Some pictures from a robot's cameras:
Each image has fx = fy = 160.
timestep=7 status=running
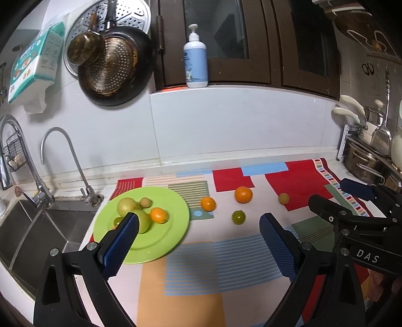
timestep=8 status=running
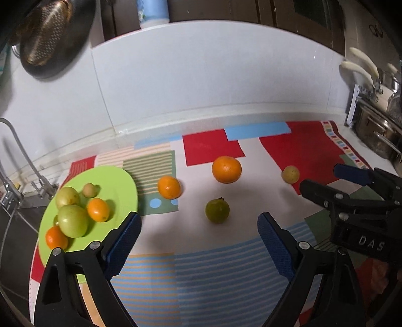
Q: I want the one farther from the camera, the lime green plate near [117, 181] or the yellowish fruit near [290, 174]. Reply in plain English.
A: It would be the lime green plate.
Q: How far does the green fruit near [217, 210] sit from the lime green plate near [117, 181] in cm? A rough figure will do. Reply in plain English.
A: I'd say 17 centimeters.
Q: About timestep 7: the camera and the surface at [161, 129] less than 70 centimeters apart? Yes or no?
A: yes
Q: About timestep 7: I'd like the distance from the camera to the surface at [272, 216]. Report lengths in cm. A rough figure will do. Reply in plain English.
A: I'd say 10 centimeters.
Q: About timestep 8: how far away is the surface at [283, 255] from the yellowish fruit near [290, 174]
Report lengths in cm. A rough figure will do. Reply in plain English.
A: Close to 16 centimeters.
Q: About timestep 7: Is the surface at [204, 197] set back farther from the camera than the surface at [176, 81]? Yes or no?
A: no
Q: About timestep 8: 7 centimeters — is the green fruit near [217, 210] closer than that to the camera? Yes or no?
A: no
